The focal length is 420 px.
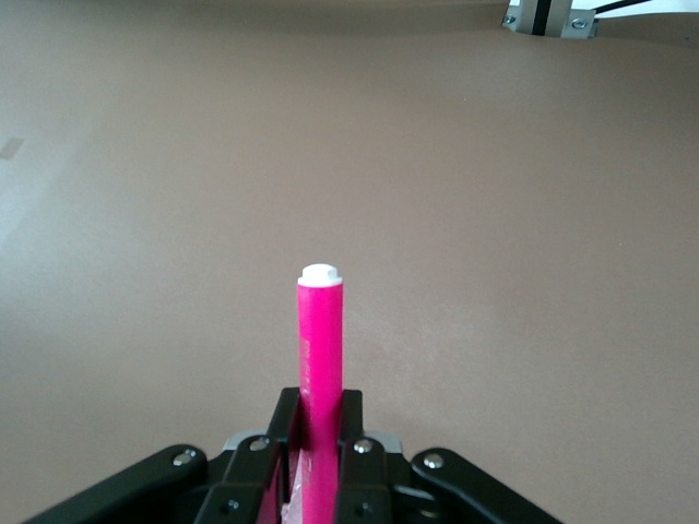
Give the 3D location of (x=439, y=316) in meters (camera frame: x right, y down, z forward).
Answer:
(0.060, 0.036, 0.292)

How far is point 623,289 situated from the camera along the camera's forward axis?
0.898ft

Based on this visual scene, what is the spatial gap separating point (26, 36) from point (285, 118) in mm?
456

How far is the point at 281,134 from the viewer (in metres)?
0.396

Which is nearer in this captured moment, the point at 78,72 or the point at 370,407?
the point at 370,407

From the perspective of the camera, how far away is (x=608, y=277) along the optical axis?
279mm

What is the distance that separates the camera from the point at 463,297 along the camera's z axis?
0.964 feet

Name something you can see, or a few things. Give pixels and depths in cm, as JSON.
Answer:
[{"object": "magenta pen", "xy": [321, 371], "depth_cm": 13.9}]

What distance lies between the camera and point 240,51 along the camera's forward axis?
0.465 meters

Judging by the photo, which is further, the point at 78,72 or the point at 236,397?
the point at 78,72

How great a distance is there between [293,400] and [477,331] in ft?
0.555

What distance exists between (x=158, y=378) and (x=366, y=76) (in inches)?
12.69

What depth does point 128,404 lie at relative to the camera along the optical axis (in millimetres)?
310

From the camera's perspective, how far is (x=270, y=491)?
10.1cm

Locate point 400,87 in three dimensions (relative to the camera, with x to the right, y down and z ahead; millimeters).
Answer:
(45, -163, 390)

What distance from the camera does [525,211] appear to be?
311 millimetres

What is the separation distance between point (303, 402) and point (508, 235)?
0.719ft

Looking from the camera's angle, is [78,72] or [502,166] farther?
[78,72]
